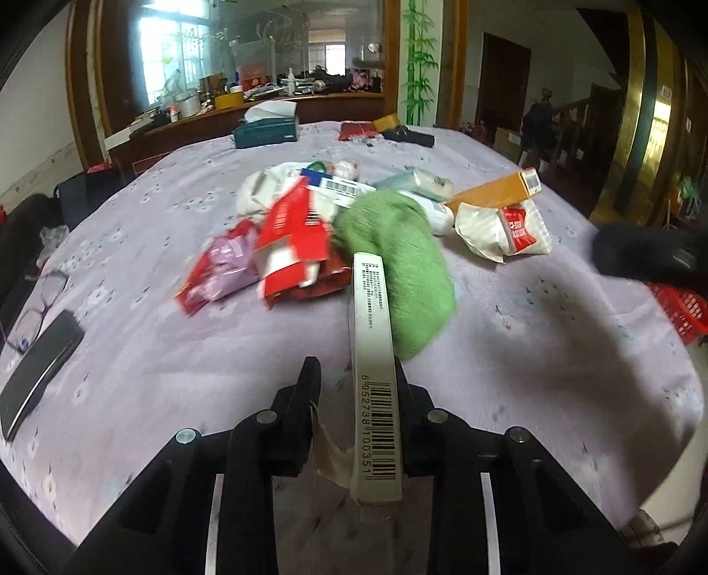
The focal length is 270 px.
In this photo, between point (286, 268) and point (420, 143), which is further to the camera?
point (420, 143)

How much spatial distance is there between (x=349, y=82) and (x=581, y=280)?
953mm

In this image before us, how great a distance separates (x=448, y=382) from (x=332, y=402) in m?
0.066

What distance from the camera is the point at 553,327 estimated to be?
168 millimetres

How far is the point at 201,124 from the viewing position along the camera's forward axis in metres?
0.730

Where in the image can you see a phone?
(38, 374)

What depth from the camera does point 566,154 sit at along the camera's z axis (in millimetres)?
2184

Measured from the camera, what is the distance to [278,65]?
3.719ft

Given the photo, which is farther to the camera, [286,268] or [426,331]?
[286,268]

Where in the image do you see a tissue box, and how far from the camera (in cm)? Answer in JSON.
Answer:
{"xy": [266, 131], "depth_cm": 50.1}

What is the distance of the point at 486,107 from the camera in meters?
3.347

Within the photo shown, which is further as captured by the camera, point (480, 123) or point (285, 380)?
point (480, 123)

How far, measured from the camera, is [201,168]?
437mm

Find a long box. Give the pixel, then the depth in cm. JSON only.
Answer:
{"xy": [374, 376], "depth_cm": 9.0}

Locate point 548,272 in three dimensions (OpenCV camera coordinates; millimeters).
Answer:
(190, -21, 215)

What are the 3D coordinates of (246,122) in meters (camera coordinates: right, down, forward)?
(-0.247, -0.401, 0.509)

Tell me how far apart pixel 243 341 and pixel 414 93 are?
1148 mm

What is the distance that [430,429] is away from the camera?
7.3 cm

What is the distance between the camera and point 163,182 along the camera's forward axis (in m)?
0.409

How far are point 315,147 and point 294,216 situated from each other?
41.5cm
